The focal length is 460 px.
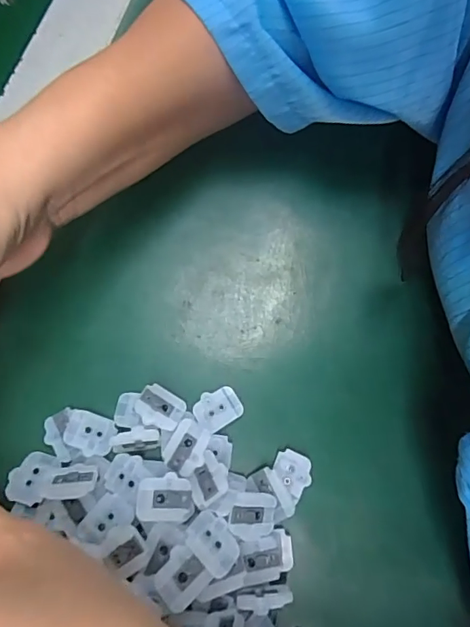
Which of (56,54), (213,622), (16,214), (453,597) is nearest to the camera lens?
(16,214)

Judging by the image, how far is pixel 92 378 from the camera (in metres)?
0.24

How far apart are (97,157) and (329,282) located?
157mm

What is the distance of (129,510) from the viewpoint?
0.19m

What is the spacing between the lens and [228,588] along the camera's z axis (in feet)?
0.62

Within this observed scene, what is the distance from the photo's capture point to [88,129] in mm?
166

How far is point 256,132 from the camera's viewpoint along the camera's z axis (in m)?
0.25

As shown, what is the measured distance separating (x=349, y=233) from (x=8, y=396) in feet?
0.67

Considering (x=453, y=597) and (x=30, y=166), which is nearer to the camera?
(x=30, y=166)

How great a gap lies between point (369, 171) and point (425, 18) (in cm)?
9.5

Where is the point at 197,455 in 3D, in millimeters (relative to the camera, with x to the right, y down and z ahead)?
(-16, 60, 203)

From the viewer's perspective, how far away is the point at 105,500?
0.20 m

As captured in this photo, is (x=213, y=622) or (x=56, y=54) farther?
(x=56, y=54)

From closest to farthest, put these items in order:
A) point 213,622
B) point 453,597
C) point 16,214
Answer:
point 16,214
point 213,622
point 453,597

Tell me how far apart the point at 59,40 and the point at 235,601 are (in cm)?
32.1

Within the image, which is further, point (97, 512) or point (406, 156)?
point (406, 156)

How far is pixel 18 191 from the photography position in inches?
5.99

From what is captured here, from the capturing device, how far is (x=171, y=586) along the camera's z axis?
0.18 metres

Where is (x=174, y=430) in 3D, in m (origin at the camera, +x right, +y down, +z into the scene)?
(-0.027, 0.051, 0.208)

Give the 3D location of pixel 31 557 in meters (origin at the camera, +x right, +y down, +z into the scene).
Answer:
(-0.061, 0.072, 0.145)

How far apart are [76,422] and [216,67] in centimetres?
17.1

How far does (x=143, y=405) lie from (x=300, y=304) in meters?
0.11

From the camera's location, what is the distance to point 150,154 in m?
0.20
